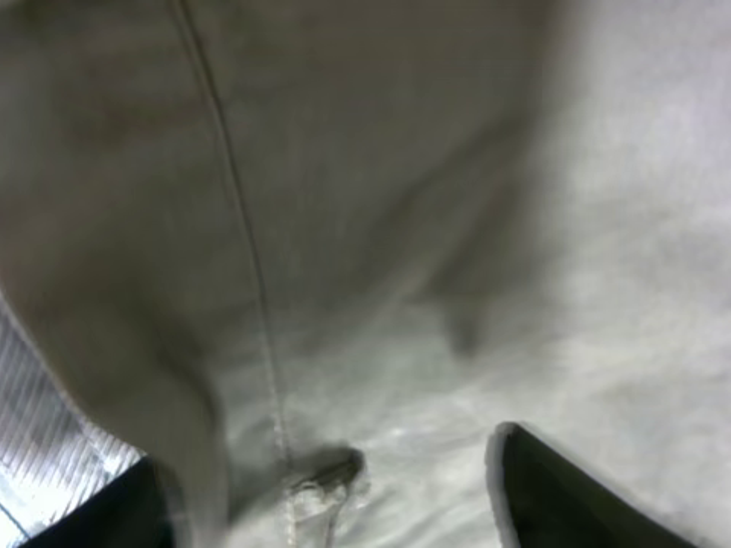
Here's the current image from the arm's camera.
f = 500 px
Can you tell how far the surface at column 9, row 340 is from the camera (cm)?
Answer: 8.6
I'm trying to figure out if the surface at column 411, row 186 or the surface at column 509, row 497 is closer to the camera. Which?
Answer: surface at column 509, row 497
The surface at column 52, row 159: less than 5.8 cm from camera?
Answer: No.
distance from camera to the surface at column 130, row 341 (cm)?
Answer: 9.6
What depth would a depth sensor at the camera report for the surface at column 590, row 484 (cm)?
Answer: 6.8
